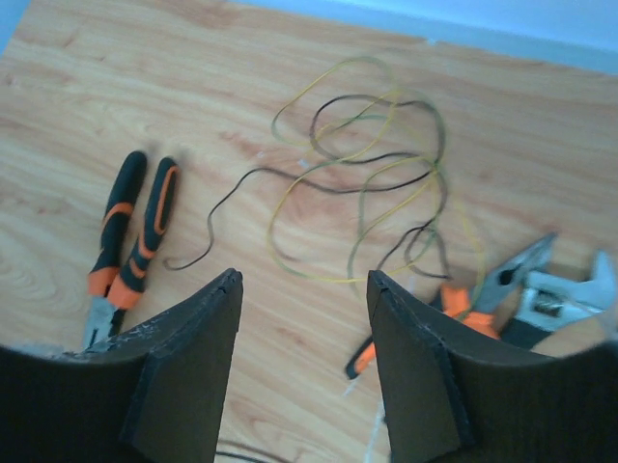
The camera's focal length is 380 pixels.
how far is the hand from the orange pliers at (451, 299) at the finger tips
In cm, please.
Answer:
Estimated at 13.5 cm.
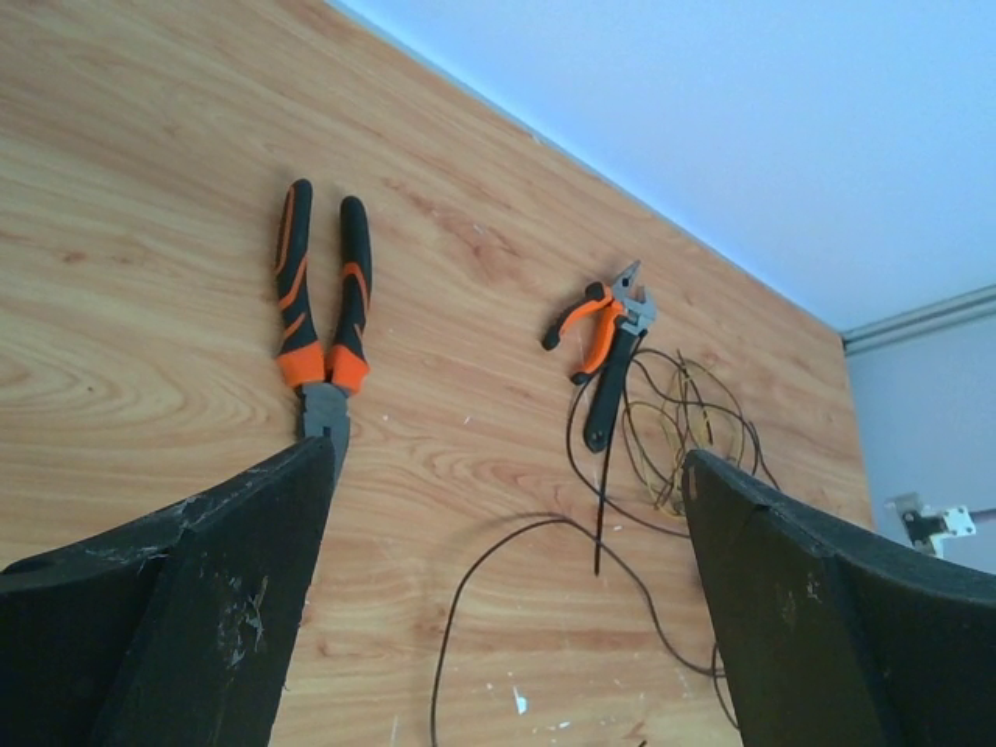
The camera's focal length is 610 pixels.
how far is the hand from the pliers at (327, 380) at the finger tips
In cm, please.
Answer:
Estimated at 23.7 cm.
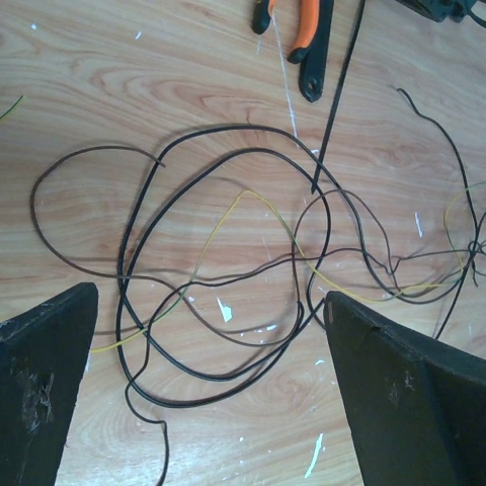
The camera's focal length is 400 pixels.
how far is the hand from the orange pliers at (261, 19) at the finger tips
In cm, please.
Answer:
Estimated at 24.6 cm.
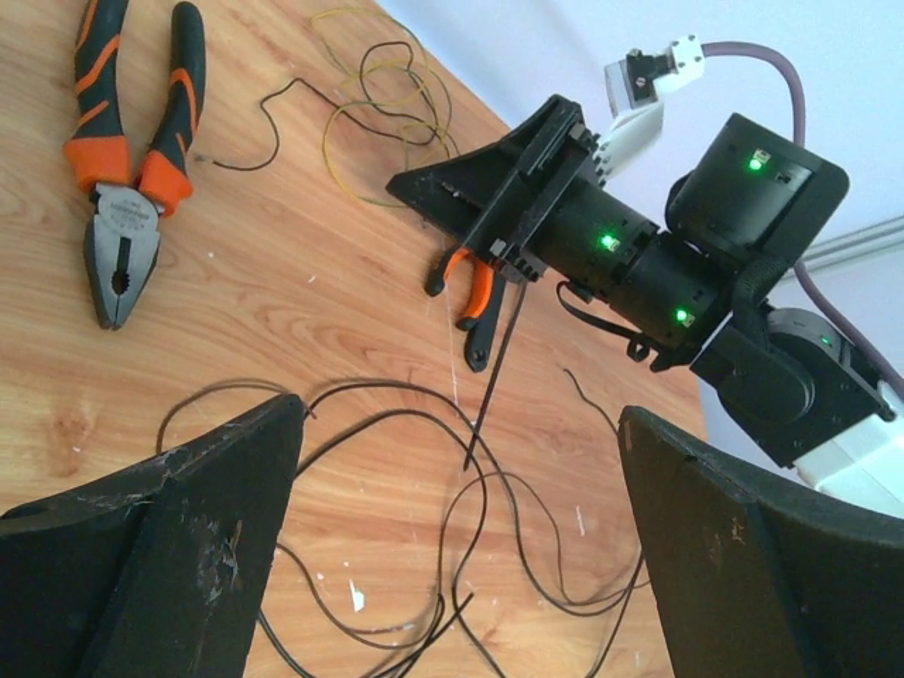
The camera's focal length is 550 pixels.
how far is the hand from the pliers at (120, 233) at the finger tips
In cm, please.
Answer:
Estimated at 19.9 cm.
